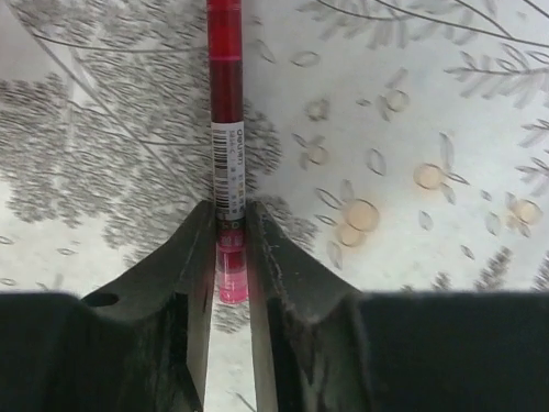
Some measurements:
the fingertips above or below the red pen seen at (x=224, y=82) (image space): below
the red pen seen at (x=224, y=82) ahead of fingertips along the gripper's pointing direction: 20 millimeters
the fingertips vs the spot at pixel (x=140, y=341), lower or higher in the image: higher
